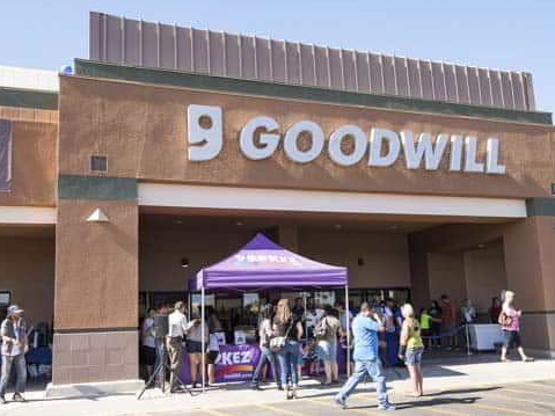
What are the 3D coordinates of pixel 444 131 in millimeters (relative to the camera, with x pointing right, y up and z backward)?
(4931, 2249, -16754)

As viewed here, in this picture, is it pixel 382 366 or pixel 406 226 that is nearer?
pixel 382 366

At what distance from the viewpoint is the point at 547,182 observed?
1773 centimetres

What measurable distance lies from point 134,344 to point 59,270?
235 centimetres

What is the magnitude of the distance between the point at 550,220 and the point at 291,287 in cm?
879

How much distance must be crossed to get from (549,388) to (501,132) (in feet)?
28.3

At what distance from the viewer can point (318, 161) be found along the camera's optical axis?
595 inches

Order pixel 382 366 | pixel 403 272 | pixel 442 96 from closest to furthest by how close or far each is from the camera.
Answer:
pixel 382 366
pixel 442 96
pixel 403 272

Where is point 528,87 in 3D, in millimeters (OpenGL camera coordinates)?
(8771, 4187, -19915)

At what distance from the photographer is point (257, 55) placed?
1669 centimetres

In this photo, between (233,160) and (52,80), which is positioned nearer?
(233,160)

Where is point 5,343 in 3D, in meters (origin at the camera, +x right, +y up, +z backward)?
(-5.46, -2.71, -10.92)

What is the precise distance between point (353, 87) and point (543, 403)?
11.0 meters

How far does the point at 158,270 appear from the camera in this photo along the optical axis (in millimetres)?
18782

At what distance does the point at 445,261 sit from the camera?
22.2 m

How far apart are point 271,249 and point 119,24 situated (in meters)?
7.40

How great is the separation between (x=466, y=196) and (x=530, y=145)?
2907 millimetres

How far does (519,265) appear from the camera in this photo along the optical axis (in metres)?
17.7

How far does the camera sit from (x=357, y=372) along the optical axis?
31.3 ft

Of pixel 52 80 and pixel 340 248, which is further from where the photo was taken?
pixel 340 248

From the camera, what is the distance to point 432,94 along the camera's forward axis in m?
18.6

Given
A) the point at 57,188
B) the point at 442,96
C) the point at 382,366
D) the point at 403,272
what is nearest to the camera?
the point at 57,188

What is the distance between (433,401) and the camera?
10182 millimetres
